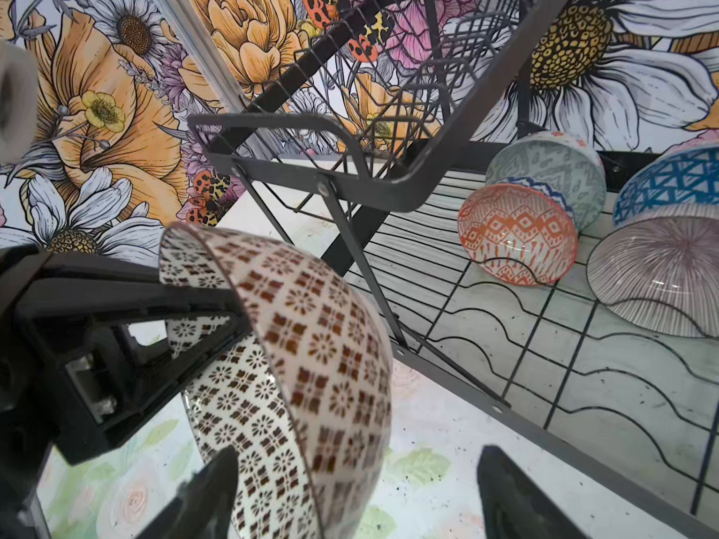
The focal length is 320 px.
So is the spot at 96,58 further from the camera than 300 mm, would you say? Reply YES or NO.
YES
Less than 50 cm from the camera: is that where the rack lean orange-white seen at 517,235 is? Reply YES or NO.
YES
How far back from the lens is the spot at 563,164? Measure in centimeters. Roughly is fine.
Around 35 cm.
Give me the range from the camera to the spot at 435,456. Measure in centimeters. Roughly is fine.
Roughly 29 cm from the viewpoint.
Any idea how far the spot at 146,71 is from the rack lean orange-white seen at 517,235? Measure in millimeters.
Straight line: 700 mm.
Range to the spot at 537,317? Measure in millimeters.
Depth: 312 mm.
